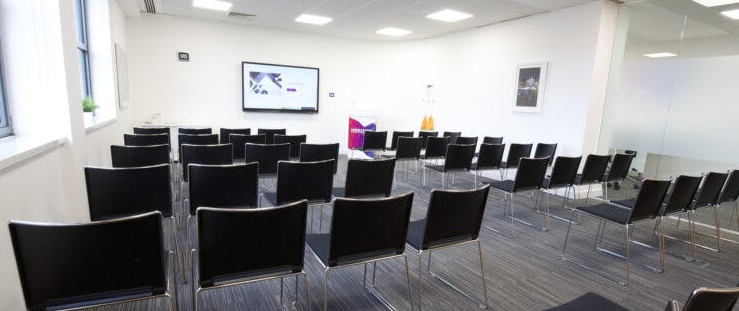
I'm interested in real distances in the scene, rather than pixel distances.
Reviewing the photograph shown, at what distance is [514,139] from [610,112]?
1603 millimetres

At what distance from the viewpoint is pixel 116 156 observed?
130 inches

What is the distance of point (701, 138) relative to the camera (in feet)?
16.0

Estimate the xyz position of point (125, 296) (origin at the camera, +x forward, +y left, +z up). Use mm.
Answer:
(1601, 1093, -631)

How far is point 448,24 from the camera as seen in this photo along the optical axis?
736 cm

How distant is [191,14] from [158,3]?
903mm

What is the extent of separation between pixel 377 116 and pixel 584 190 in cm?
485

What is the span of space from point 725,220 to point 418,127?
19.7ft

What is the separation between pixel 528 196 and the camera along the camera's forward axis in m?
5.85

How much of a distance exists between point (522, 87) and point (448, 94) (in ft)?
6.76

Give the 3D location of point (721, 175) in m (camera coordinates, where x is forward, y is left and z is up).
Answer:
(3.72, -3.58, -0.20)

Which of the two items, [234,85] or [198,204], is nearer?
[198,204]

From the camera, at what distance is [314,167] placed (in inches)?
123

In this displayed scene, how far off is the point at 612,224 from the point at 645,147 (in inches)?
64.9

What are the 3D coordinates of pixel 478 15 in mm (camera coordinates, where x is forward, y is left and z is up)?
(6583, -1982, 2549)

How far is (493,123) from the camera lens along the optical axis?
7.34m

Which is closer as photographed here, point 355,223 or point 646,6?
point 355,223

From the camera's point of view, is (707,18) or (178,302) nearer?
(178,302)

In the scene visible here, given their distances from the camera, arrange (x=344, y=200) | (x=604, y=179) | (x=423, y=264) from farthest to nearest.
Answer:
1. (x=604, y=179)
2. (x=423, y=264)
3. (x=344, y=200)

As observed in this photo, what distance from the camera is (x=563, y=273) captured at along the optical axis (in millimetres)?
3219

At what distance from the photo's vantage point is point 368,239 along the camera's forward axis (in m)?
2.14

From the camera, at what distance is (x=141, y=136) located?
13.9 ft

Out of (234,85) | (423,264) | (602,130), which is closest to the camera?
(423,264)
